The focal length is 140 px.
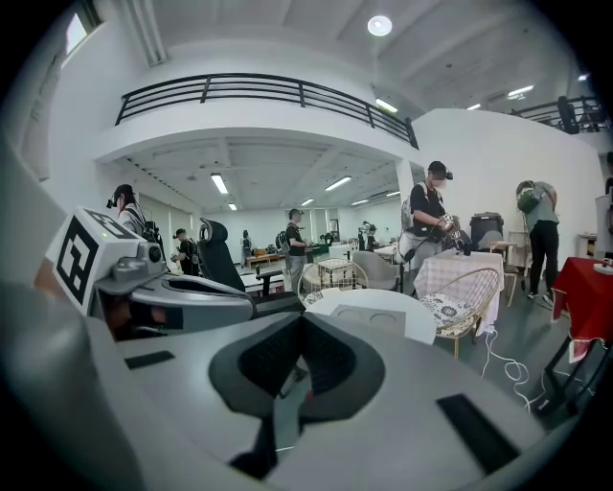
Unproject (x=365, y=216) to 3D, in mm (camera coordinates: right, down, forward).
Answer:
(2539, -1069, 5695)

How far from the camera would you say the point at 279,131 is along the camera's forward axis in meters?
1.640

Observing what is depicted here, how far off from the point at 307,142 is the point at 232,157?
1493 millimetres

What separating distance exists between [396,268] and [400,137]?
3.612m

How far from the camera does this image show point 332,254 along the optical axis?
4707 millimetres

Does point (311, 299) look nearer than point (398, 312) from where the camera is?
No

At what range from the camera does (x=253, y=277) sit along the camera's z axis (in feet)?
6.095

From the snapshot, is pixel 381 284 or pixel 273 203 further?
pixel 273 203

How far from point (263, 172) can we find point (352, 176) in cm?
264.4

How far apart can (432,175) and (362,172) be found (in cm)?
305.2

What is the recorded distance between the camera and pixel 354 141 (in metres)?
1.987

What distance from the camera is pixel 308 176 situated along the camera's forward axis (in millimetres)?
3674

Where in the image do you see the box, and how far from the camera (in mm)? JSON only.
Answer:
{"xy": [369, 317], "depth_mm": 405}

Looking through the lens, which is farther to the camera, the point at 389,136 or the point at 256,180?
the point at 256,180

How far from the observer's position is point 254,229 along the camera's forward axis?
5.462m

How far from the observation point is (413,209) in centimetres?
130.6

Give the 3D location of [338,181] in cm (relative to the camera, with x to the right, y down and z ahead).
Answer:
(93.4, -164.0, 371.7)

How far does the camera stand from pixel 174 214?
12.511 ft
